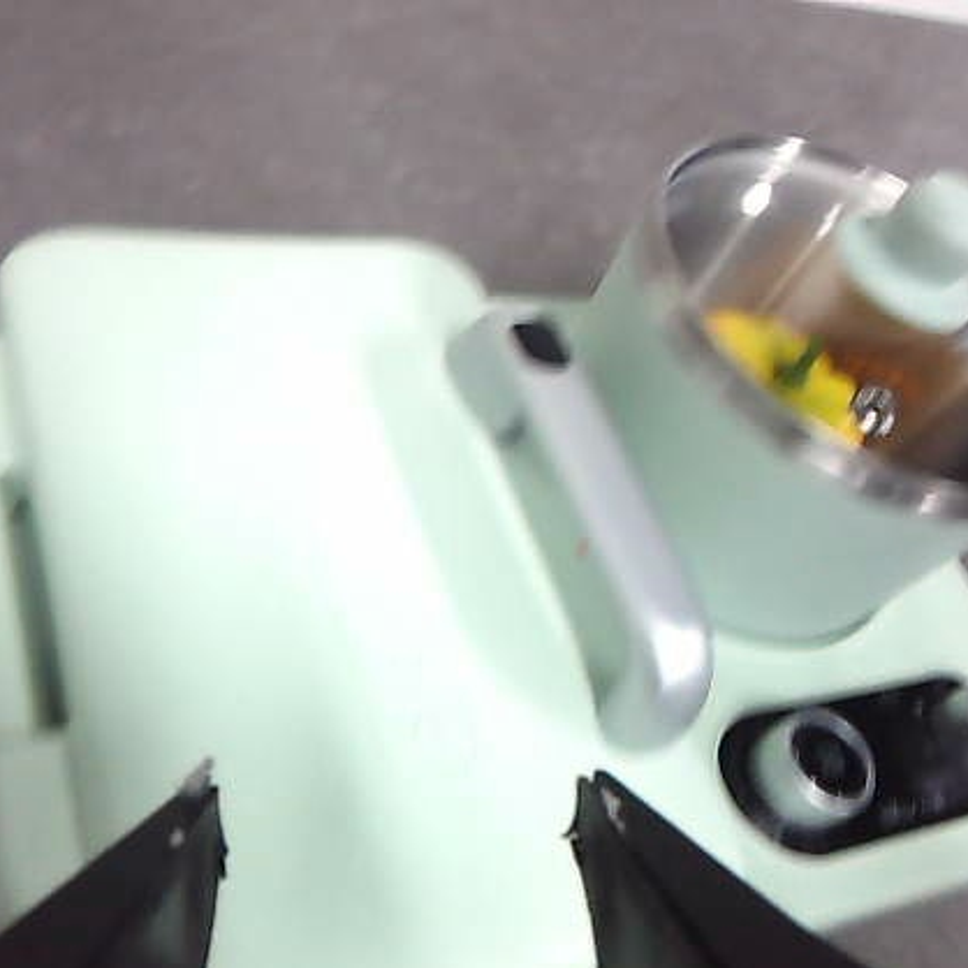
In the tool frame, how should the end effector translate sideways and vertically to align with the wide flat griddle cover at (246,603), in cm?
Left by 4.2 cm and down by 3.7 cm.

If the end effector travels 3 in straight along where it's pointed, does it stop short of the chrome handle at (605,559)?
Yes.

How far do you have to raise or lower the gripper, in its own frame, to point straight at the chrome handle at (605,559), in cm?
Down by 2.8 cm.

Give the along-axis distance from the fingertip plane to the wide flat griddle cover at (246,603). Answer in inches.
Approximately 5.8 in.

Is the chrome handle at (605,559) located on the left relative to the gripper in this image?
No.

